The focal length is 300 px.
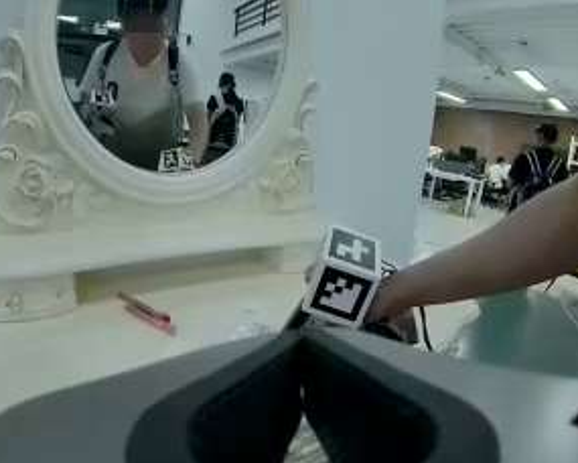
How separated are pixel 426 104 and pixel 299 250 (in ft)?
2.363

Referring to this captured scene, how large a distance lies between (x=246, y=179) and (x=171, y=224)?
0.182 meters

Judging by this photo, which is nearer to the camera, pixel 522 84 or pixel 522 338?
pixel 522 338

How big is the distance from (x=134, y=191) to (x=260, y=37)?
0.418m

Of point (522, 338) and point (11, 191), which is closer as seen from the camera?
point (11, 191)

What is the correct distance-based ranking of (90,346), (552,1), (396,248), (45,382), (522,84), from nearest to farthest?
(45,382)
(90,346)
(396,248)
(552,1)
(522,84)

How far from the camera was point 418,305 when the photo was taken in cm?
34.2

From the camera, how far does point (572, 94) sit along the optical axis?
11.343 feet

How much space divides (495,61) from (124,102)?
4.733 meters

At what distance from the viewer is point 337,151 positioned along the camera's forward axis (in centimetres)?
77.0

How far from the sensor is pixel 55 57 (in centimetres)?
37.4

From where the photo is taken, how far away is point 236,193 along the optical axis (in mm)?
648

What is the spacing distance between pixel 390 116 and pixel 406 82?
13.5 cm

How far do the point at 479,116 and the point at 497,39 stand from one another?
158.0 cm

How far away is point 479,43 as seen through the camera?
3.133 meters

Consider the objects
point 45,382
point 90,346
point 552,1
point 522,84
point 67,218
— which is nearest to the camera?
point 45,382

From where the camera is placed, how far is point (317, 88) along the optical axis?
667 millimetres

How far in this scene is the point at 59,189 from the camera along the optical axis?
1.486 ft

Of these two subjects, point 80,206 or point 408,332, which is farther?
point 80,206

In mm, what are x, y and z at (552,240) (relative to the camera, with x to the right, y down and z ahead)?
(260, 18, 251)

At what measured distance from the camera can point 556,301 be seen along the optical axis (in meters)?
2.176

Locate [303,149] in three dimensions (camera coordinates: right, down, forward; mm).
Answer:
(33, -191, 698)

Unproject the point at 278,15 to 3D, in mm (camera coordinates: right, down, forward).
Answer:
(-25, -483, 585)
